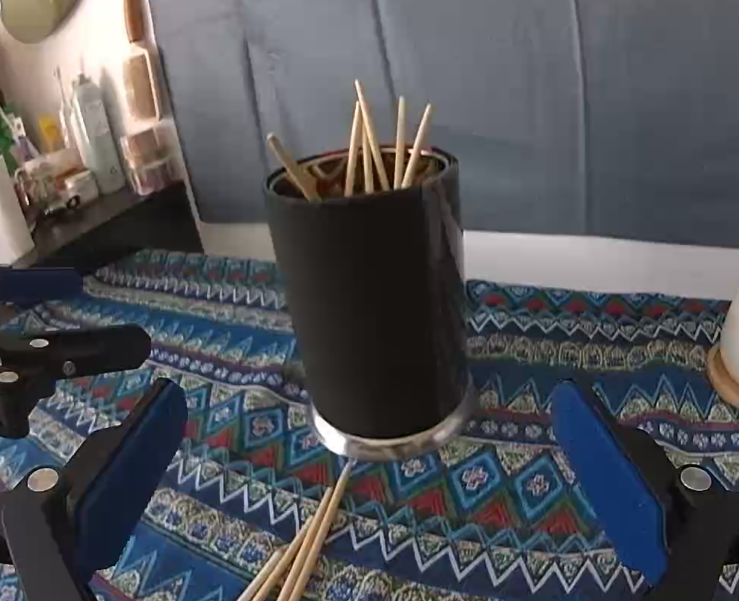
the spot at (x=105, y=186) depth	73.9 cm
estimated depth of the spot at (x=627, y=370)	30.3 cm
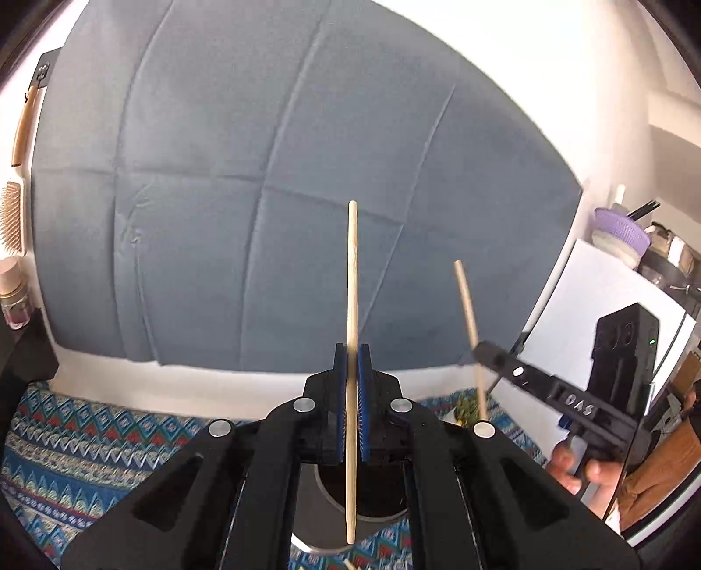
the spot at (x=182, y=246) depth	29.5 cm
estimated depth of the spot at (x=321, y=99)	26.9 cm
